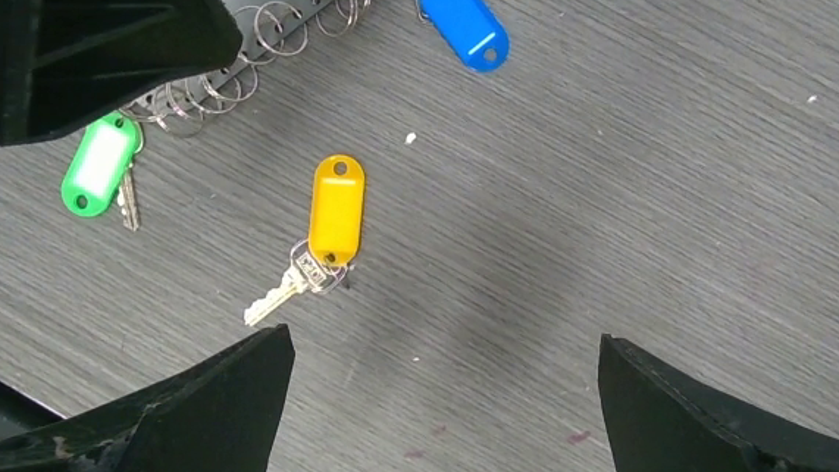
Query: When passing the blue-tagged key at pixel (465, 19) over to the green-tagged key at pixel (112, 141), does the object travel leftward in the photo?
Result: yes
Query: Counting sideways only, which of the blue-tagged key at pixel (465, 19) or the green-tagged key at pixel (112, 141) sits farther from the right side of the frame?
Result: the green-tagged key
